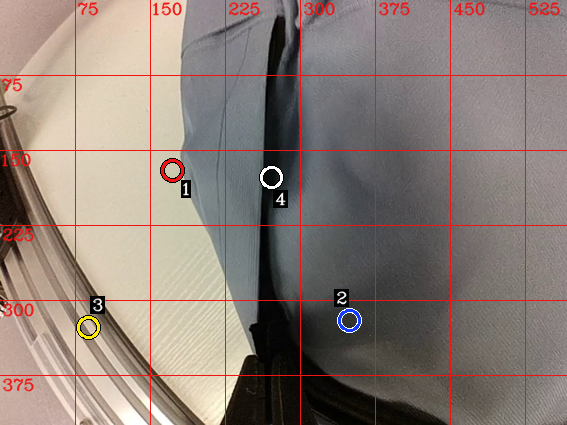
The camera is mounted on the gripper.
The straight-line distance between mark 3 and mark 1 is 13.6 centimetres.
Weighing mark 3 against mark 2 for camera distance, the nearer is mark 2.
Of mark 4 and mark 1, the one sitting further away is mark 1.
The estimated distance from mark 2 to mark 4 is 8.9 centimetres.
